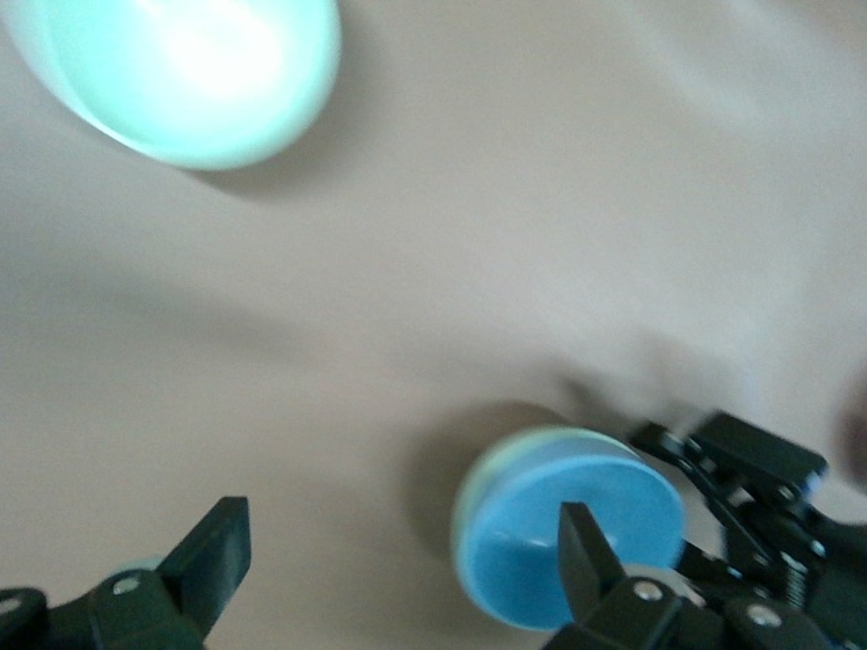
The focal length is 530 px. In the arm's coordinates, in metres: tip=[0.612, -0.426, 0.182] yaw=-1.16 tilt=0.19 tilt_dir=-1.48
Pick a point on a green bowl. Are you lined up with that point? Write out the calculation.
Green bowl: pixel (468, 504)
Where the gripper would land: (372, 387)
Error right in the picture: about 0.047 m
Error up in the picture: about -0.052 m
Picture right, in the arm's axes = (cos(yaw), sin(yaw)) = (cos(-1.16), sin(-1.16)) = (0.399, -0.917)
Picture up, in the arm's axes = (-sin(yaw), cos(yaw)) = (0.917, 0.399)
Move = error right * picture right + error up * picture up = 0.047 * (0.399, -0.917) + (-0.052) * (0.917, 0.399) = (-0.029, -0.064) m
New position = tip + move = (0.612, -0.426) + (-0.029, -0.064) = (0.583, -0.490) m
Length of the move = sqrt((-0.029)^2 + (-0.064)^2) = 0.070 m
Lined up (within 0.02 m)? 0.070 >= 0.02, so no
